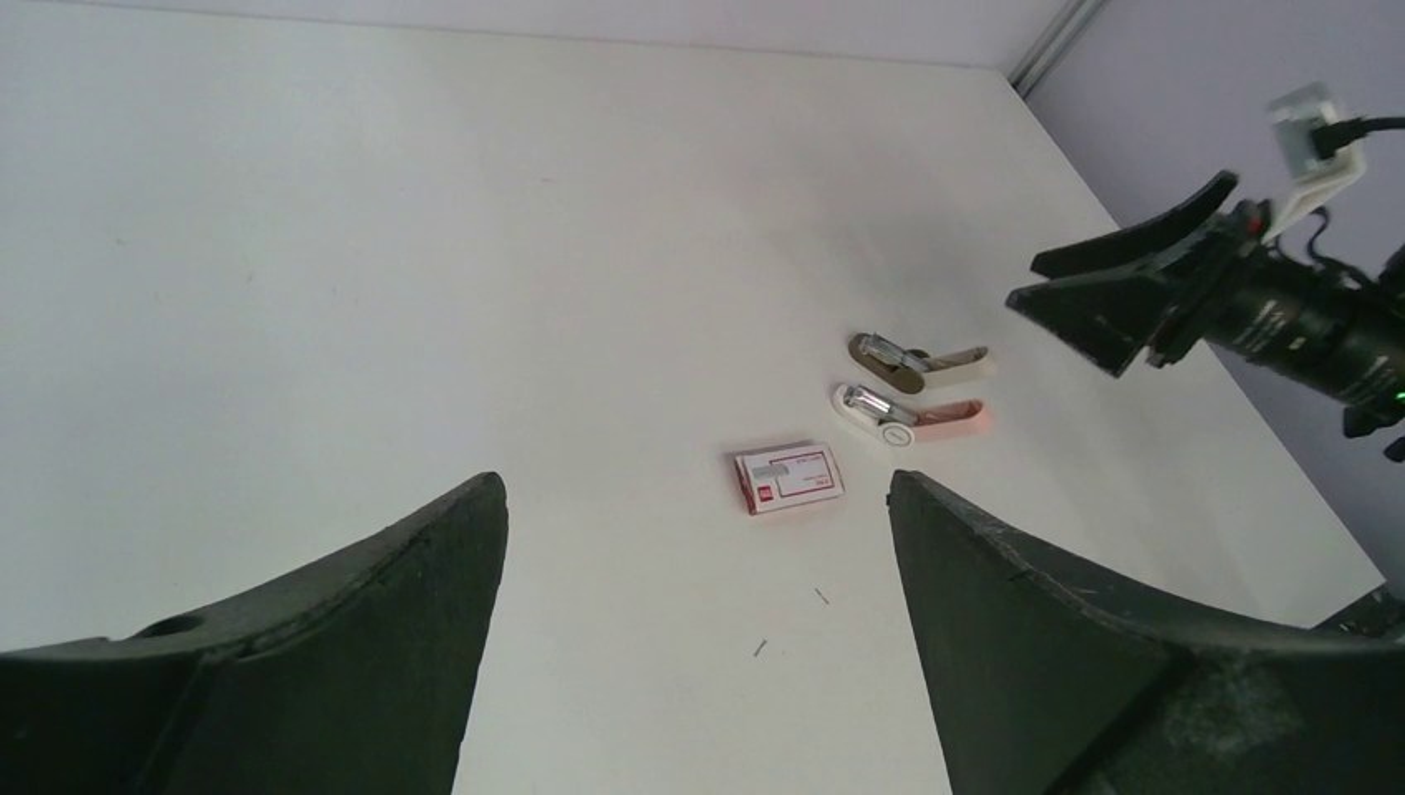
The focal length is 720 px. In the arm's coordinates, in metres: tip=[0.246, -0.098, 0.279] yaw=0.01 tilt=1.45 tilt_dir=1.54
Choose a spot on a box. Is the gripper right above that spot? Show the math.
Box: at (787, 479)
Going straight down, the gripper lands at: (536, 701)
Error right in the picture ≈ 0.146 m
Error up in the picture ≈ 0.145 m
Picture right, in the arm's axes = (cos(yaw), sin(yaw)) = (cos(0.01), sin(0.01)) = (1.000, 0.010)
Picture up, in the arm's axes = (-sin(yaw), cos(yaw)) = (-0.010, 1.000)
Move = error right × picture right + error up × picture up = 0.146 × (1.000, 0.010) + 0.145 × (-0.010, 1.000) = (0.145, 0.146) m
New position = tip + move = (0.246, -0.098) + (0.145, 0.146) = (0.391, 0.048) m
Distance to move = √(0.145² + 0.146²) = 0.206 m
Lined up (within 0.02 m)? 0.206 ≥ 0.02, so no
